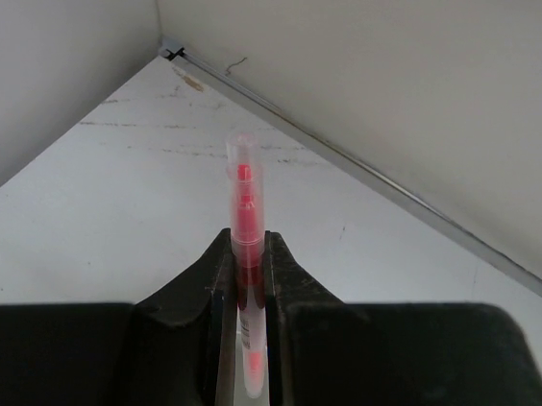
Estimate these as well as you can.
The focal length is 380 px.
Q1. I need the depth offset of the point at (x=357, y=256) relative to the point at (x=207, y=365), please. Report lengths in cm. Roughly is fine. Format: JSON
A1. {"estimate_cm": 31}

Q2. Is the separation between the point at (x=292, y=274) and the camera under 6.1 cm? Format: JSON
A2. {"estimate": false}

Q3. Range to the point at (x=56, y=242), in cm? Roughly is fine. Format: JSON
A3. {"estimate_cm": 34}

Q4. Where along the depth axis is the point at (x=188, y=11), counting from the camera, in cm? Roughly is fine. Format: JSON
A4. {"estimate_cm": 43}

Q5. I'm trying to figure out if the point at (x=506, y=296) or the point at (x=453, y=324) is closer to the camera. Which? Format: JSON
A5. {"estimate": "point at (x=453, y=324)"}

